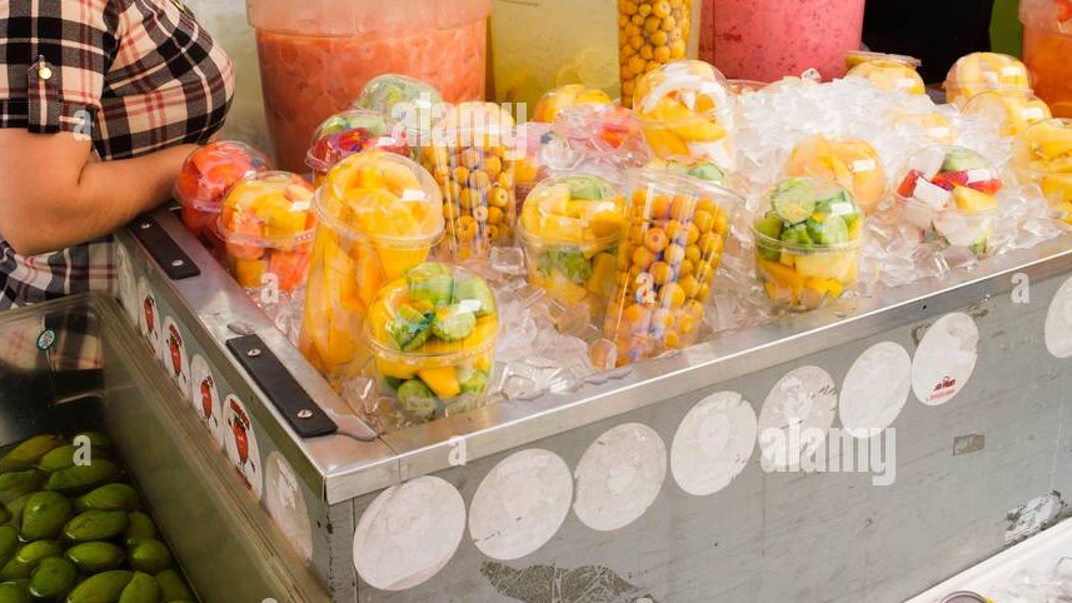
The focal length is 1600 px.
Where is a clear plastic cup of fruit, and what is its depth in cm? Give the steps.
Pixel: (363, 248)
Edges: (314, 367), (400, 157)
Span in the image = √((400 - 314)² + (367 - 157)²) = 227 px
True span ≈ 19.0 cm
Distance from the camera = focal length × true span / span in the image = 1600 × 19.0 / 227 = 133.9 cm
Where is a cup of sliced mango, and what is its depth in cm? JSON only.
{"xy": [1067, 168], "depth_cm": 156.9}
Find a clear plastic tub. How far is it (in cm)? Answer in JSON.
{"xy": [363, 19], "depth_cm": 171.4}
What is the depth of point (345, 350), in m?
1.34
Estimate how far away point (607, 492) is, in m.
1.33
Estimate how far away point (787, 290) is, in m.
1.42
